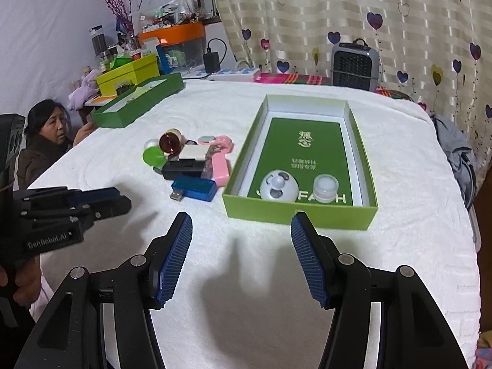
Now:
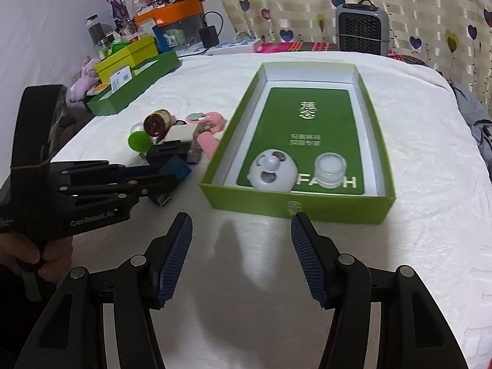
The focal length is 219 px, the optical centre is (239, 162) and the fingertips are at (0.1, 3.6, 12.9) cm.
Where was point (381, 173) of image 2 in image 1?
[366, 191]
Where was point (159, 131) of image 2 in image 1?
[174, 148]
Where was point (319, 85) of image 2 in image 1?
[314, 118]
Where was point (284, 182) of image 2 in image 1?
[288, 197]
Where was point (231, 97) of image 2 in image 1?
[238, 123]
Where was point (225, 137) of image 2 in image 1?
[240, 158]
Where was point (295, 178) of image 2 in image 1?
[297, 194]
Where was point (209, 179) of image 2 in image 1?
[228, 191]
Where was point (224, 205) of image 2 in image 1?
[238, 214]
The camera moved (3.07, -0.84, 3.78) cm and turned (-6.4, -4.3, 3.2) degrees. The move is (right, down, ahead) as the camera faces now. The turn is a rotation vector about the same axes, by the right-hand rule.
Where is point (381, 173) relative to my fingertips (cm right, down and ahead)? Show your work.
In image 1: (366, 191)
Lens distortion: too large to triangulate
Estimated depth ≈ 15.1 cm
Right of the camera ≈ 11.6 cm
Down from the camera ≈ 0.9 cm
From the fingertips = (right, down, depth) − fingertips = (11.6, 0.9, 15.1) − (0.1, 3.6, 12.9) = (11.5, -2.7, 2.2) cm
Between the fingers? no
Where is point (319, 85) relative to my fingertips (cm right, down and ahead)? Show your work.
In image 1: (314, 118)
Lens distortion: too large to triangulate
Estimated depth ≈ 29.7 cm
Right of the camera ≈ 11.9 cm
Down from the camera ≈ -11.5 cm
From the fingertips = (right, down, depth) − fingertips = (11.9, -11.5, 29.7) − (0.1, 3.6, 12.9) = (11.8, -15.1, 16.8) cm
Between the fingers? no
